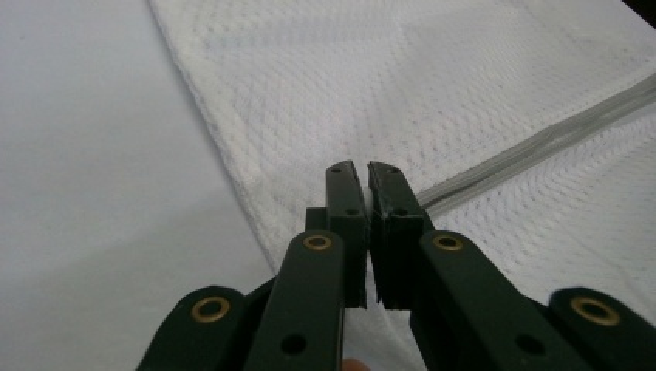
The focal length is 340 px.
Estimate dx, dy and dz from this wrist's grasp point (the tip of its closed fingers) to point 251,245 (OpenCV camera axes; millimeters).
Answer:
(-38, 14, 10)

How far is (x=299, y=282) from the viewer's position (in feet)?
0.20

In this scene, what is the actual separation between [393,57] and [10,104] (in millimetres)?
180

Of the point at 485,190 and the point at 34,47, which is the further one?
the point at 485,190

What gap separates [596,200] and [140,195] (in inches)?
9.91

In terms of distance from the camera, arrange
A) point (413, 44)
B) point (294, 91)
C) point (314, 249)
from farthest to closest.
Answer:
point (413, 44) > point (294, 91) > point (314, 249)

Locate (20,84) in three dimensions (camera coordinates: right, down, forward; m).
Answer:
(-0.113, -0.037, 0.122)

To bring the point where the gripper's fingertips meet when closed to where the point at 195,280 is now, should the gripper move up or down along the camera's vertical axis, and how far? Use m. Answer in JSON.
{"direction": "down", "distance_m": 0.024}

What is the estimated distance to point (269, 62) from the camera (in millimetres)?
168

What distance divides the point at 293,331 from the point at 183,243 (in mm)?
79

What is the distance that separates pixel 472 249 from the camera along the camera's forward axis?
0.07m

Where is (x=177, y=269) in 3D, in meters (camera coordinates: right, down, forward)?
(-0.051, 0.028, 0.112)

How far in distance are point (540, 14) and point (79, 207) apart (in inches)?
15.06

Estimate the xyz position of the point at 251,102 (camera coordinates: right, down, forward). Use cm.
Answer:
(-3.5, -3.8, 15.3)

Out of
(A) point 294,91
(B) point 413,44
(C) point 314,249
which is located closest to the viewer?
(C) point 314,249

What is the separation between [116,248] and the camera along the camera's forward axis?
109 millimetres

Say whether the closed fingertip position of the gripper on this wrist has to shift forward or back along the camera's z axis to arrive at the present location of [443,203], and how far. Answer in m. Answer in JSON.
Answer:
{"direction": "forward", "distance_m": 0.051}

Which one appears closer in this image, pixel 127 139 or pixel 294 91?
pixel 127 139

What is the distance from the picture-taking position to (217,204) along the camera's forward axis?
0.13 m

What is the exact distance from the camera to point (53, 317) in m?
0.10

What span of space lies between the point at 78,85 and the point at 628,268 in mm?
287

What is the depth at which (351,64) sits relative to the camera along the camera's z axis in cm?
18.8

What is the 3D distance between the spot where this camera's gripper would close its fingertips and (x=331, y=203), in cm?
2.9

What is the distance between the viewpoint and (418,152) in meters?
0.17

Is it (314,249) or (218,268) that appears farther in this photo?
(218,268)

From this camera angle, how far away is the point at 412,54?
0.688 feet

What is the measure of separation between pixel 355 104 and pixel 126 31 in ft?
0.36
